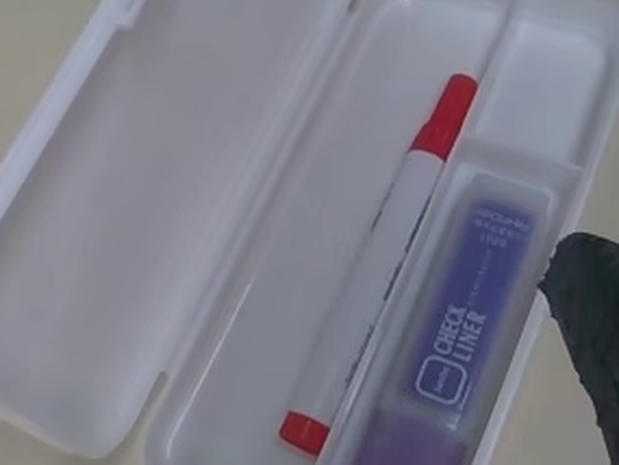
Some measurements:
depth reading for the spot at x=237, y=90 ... 27.6cm
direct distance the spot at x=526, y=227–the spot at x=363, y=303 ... 5.5cm
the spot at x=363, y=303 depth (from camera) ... 27.1cm
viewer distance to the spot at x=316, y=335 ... 26.8cm
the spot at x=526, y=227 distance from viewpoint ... 27.6cm
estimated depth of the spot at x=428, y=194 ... 28.2cm
